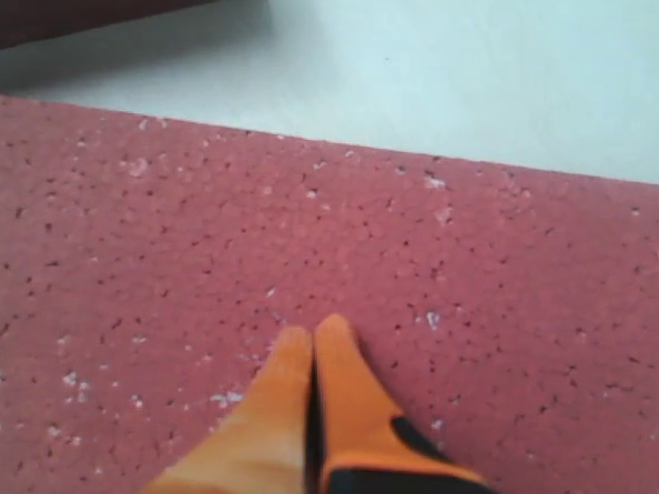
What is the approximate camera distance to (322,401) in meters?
0.090

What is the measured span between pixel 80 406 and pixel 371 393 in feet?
0.222

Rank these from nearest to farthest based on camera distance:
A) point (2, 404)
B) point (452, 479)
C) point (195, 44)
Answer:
1. point (452, 479)
2. point (2, 404)
3. point (195, 44)

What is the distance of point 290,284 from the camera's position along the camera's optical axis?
0.122 metres

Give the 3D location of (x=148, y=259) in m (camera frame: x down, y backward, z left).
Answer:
(0.003, -0.121, 0.040)

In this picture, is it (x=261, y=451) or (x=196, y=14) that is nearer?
(x=261, y=451)

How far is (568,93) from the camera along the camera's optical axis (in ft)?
0.572

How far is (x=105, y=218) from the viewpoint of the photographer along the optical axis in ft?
0.398

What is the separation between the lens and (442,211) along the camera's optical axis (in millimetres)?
123

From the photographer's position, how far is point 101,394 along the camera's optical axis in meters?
0.119

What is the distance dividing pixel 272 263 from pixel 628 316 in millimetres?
80

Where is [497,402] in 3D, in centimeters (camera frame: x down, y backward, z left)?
(3.4, -12.2, -3.7)

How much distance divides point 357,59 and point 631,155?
0.092m

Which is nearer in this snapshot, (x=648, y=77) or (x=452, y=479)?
(x=452, y=479)

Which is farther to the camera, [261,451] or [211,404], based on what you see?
[211,404]

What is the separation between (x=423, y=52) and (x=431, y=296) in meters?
0.089

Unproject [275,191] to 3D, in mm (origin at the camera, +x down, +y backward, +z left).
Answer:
(-13, -123, 12)

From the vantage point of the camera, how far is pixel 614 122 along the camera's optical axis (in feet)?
0.573

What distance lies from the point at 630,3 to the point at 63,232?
0.181m

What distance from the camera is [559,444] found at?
12.2 centimetres

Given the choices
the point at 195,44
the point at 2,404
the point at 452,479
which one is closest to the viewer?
the point at 452,479

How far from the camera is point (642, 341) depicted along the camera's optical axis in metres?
0.124
